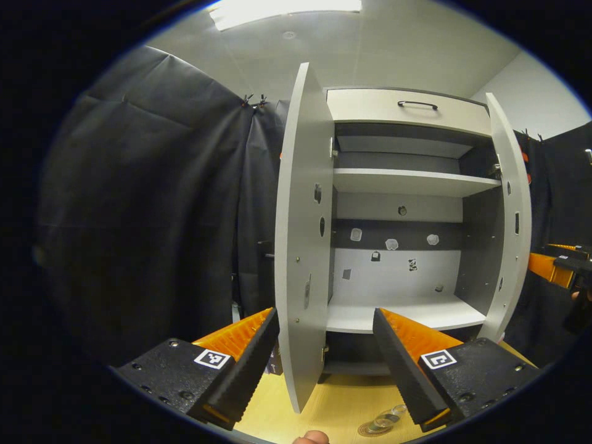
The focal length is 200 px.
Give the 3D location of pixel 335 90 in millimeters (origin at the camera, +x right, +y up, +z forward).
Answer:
(95, 432, 441)

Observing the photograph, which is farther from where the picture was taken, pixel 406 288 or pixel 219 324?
pixel 219 324

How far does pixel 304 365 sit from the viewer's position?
0.804ft

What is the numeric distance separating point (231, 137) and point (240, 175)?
0.663 feet

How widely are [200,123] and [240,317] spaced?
0.975 metres

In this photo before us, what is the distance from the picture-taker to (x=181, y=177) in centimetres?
56.8

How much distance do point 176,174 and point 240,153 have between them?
37.4cm

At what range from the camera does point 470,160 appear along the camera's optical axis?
1.430 ft

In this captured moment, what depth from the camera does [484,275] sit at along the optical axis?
1.129 feet

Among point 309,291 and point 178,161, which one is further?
point 178,161

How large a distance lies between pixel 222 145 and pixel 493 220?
99.4 cm

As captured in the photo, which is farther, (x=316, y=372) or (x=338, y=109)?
(x=338, y=109)

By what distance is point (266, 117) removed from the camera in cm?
85.5

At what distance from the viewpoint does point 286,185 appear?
0.202 meters

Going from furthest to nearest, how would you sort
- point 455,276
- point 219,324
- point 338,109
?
point 219,324 → point 455,276 → point 338,109

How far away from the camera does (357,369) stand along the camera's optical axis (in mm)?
399

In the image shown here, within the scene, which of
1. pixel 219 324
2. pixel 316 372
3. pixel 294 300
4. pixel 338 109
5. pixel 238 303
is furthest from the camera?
pixel 238 303

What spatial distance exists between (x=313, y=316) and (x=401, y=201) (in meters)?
0.533

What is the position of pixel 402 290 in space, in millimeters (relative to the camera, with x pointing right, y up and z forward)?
(372, -283, 591)

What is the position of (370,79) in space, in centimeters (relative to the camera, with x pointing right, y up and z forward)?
(36.8, 92.0, 77.1)

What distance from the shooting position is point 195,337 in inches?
23.07

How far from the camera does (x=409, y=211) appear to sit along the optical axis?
0.603m

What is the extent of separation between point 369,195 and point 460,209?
14.02 inches
